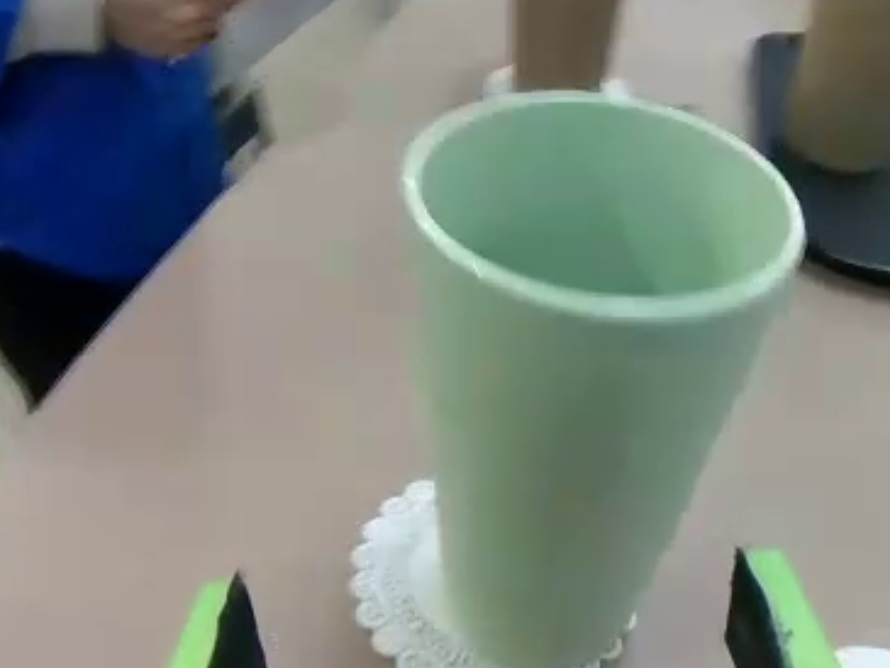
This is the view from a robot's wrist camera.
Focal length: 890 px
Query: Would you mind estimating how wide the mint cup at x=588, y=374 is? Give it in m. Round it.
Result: Roughly 0.08 metres.
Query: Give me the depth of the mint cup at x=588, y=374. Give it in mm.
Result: Roughly 170 millimetres.
